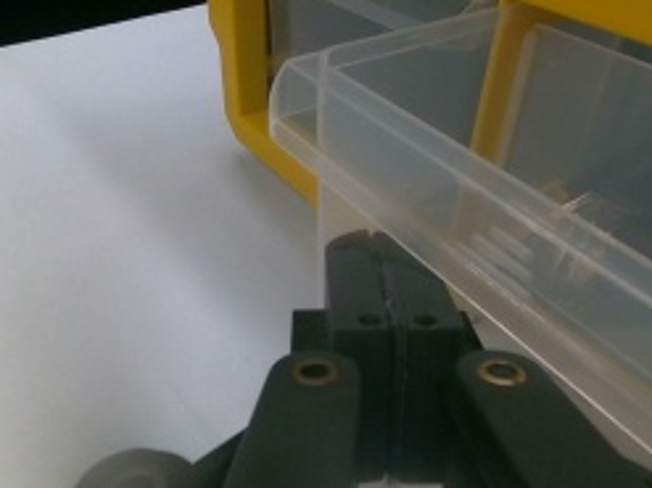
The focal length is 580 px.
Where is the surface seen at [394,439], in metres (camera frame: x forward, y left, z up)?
(0.077, -0.009, -0.026)

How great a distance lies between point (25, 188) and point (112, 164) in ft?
0.128

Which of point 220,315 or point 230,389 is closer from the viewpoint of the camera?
point 230,389

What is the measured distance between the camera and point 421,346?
0.253 feet

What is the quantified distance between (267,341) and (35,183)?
14.2 centimetres

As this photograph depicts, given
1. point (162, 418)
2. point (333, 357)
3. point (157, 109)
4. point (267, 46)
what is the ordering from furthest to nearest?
point (157, 109) → point (267, 46) → point (162, 418) → point (333, 357)

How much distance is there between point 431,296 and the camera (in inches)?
3.33

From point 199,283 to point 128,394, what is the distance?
51 millimetres

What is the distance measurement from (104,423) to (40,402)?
22 millimetres

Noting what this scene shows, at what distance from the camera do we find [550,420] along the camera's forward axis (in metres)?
0.062

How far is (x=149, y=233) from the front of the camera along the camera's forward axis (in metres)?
0.233

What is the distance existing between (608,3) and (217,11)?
0.546 feet

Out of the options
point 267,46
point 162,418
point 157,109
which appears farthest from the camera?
point 157,109

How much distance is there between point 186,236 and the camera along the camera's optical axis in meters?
0.232

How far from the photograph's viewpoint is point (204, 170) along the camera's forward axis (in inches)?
10.54

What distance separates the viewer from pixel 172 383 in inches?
7.01

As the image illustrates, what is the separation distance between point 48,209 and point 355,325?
0.676ft

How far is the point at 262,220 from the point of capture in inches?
9.46

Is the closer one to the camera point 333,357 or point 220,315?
point 333,357

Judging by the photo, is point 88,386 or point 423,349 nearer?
point 423,349

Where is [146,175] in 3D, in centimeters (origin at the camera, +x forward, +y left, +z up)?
(26.4, 8.3, 3.2)

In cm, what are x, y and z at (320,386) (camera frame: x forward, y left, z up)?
(6.9, 0.1, -1.7)

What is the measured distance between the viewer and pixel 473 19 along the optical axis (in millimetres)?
135
